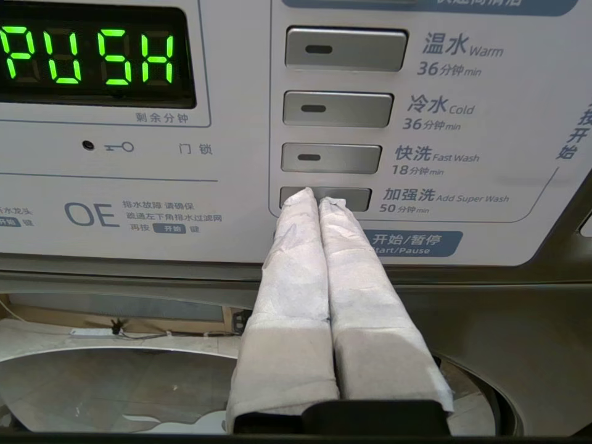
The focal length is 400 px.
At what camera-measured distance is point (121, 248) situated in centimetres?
14.3

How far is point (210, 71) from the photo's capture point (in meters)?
0.102

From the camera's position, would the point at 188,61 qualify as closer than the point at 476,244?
Yes

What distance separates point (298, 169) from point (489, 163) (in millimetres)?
58

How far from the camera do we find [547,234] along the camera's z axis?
148mm

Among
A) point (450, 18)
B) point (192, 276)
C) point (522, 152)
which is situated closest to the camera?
point (450, 18)

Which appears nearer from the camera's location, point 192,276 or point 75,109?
point 75,109

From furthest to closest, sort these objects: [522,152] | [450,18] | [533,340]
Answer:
[533,340] > [522,152] > [450,18]

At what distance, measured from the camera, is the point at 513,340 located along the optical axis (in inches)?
8.07

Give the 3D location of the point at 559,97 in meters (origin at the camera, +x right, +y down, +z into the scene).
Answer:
(0.071, -0.034, 0.112)

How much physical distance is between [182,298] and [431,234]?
0.324ft

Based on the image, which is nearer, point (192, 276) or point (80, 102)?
point (80, 102)

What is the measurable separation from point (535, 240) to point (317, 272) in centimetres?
9.5

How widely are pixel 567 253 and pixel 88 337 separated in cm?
23.8

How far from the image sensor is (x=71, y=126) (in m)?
0.111

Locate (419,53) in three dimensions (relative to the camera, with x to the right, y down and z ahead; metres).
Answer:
(0.030, -0.042, 0.102)

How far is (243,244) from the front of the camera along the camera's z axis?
0.472 feet

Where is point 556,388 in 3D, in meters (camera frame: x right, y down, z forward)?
(0.161, 0.104, 0.254)

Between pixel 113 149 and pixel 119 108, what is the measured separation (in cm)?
1.4

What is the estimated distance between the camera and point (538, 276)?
0.165m

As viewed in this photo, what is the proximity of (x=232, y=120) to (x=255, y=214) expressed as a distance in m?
0.034

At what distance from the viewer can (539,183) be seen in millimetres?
132

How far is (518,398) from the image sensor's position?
25.8 centimetres
